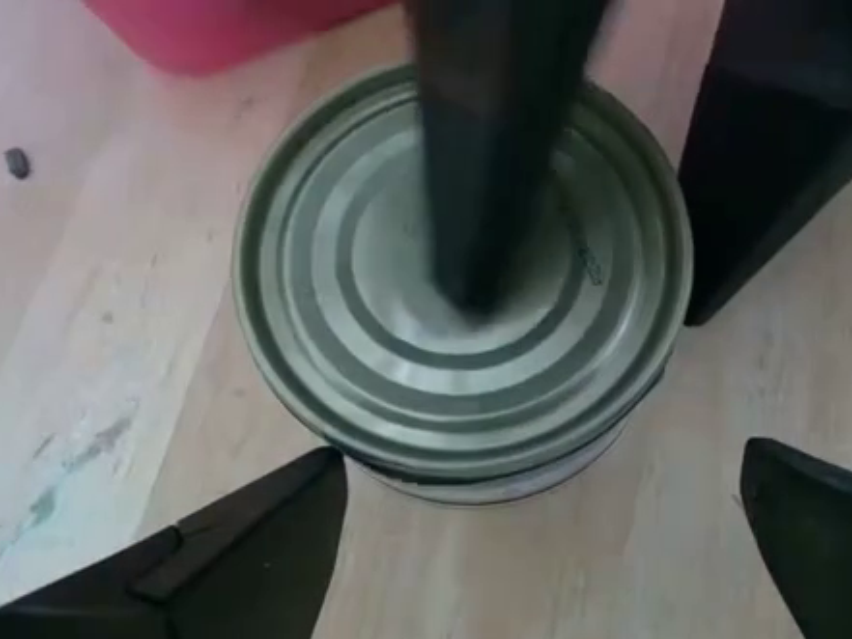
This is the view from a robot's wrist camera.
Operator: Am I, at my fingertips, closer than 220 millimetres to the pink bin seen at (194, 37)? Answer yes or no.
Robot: Yes
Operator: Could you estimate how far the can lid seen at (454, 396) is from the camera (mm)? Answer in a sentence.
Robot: It's 75 millimetres away.
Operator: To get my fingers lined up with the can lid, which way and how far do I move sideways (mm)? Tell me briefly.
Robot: 14 millimetres to the left, approximately.
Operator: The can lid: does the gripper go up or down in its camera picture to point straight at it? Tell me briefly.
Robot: Up, in the image.
